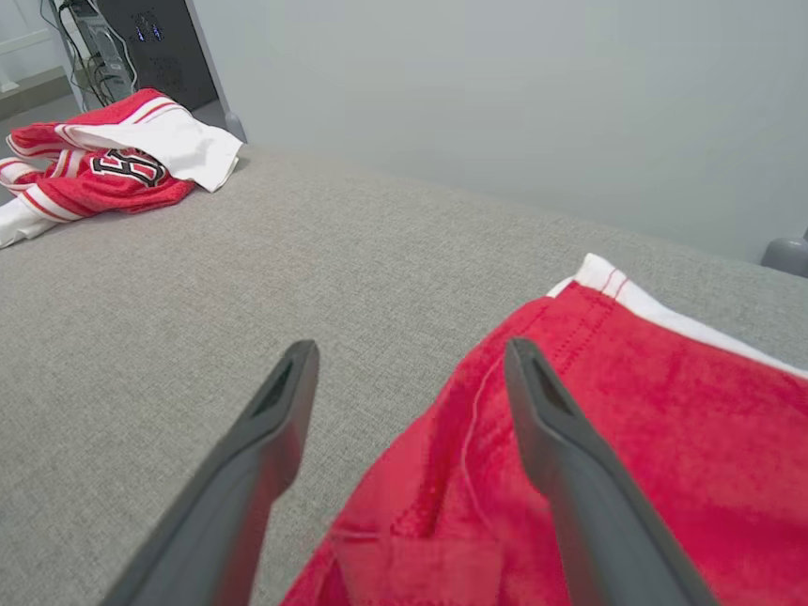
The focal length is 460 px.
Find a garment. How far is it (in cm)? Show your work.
Position in the image: (123, 159)
Opposite edges: (52, 123), (81, 217)
Apparent size = sqrt((81 - 52)^2 + (217 - 123)^2) = 98 px
Real size: about 7.8 cm
Depth = focal length * real size / apparent size = 460 * 7.8 / 98 = 36.6 cm
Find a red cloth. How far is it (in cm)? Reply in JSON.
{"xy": [85, 182], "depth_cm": 36.0}
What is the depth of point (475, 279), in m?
0.266
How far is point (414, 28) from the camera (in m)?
0.600
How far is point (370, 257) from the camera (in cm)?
29.1
